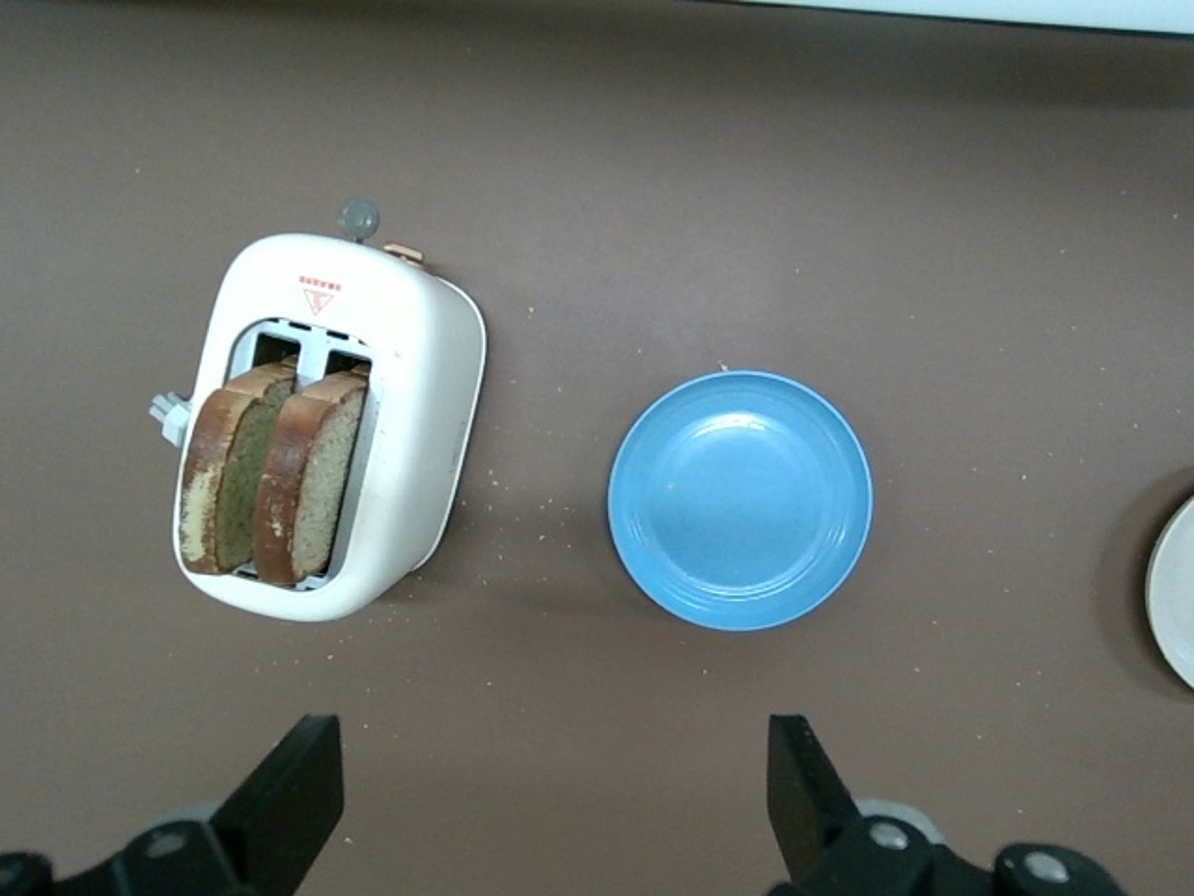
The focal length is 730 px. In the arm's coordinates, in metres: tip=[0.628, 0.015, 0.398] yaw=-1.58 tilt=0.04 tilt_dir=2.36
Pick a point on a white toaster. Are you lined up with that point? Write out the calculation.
White toaster: at (338, 303)
Spot straight below the gripper: (605, 474)
Gap right in the image ≈ -0.141 m
Gap up in the image ≈ 0.122 m
Image right, in the arm's axes = (cos(yaw), sin(yaw)) = (cos(-1.58), sin(-1.58)) = (-0.009, -1.000)
Image up, in the arm's axes = (-sin(yaw), cos(yaw)) = (1.000, -0.009)
Move = gap right × image right + gap up × image up = -0.141 × (-0.009, -1.000) + 0.122 × (1.000, -0.009) = (0.123, 0.140) m
Goal = tip + move = (0.628, 0.015) + (0.123, 0.140) = (0.751, 0.155) m
Length of the move = √(0.123² + 0.140²) = 0.186 m
Lined up (within 0.02 m)? 0.186 ≥ 0.02, so no
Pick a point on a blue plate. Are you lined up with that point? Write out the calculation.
Blue plate: at (739, 484)
Spot straight below the gripper: (605, 474)
Gap right in the image ≈ 0.104 m
Gap up in the image ≈ -0.008 m
Image right, in the arm's axes = (cos(yaw), sin(yaw)) = (cos(-1.58), sin(-1.58)) = (-0.009, -1.000)
Image up, in the arm's axes = (-sin(yaw), cos(yaw)) = (1.000, -0.009)
Move = gap right × image right + gap up × image up = 0.104 × (-0.009, -1.000) + (-0.008) × (1.000, -0.009) = (-0.009, -0.104) m
Goal = tip + move = (0.628, 0.015) + (-0.009, -0.104) = (0.619, -0.089) m
Length of the move = √((-0.009)² + (-0.104)²) = 0.104 m
Lined up (within 0.02 m)? 0.104 ≥ 0.02, so no
